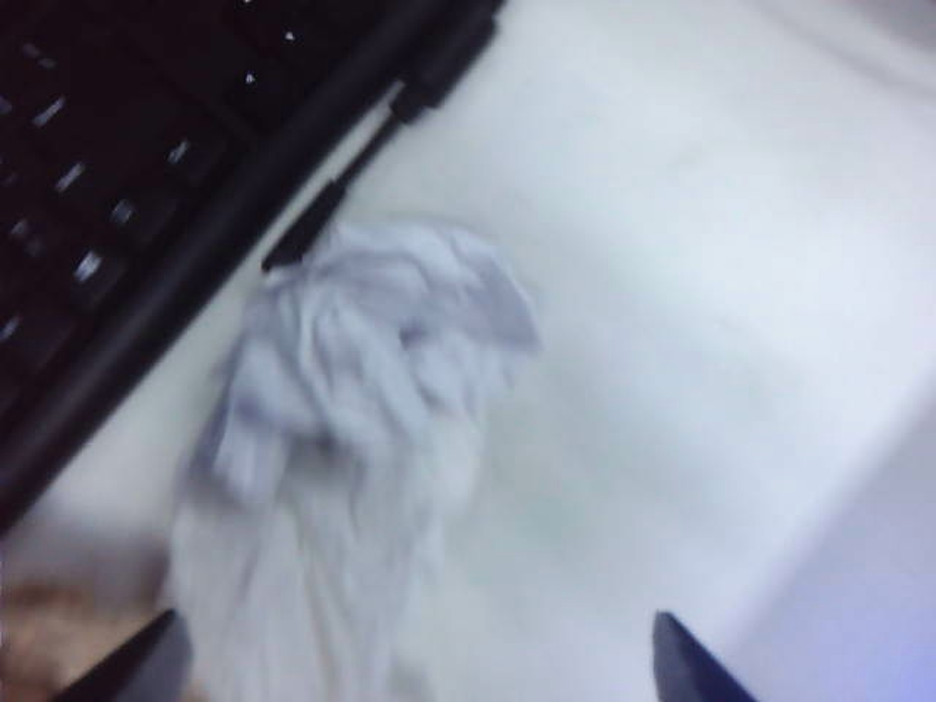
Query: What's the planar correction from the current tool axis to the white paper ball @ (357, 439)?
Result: 29 millimetres to the left, 41 millimetres down
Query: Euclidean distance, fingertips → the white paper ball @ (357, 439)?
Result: 110 millimetres
